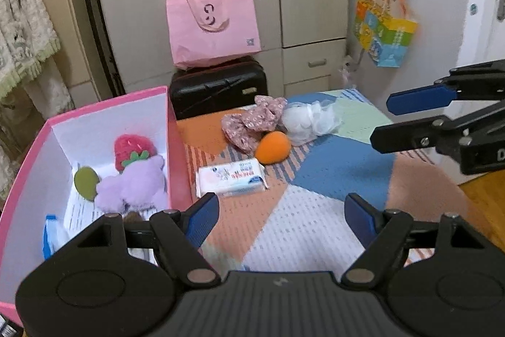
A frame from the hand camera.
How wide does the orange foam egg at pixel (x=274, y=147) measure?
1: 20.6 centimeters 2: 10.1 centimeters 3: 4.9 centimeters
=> 3
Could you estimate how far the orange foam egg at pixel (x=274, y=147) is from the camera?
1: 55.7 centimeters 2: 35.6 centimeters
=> 2
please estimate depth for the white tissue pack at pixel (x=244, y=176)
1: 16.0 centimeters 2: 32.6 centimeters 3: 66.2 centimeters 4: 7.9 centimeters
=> 2
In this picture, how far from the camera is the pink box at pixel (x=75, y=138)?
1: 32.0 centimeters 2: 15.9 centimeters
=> 1
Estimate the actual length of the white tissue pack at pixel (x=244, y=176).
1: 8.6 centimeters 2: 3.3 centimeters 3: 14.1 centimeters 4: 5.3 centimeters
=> 1
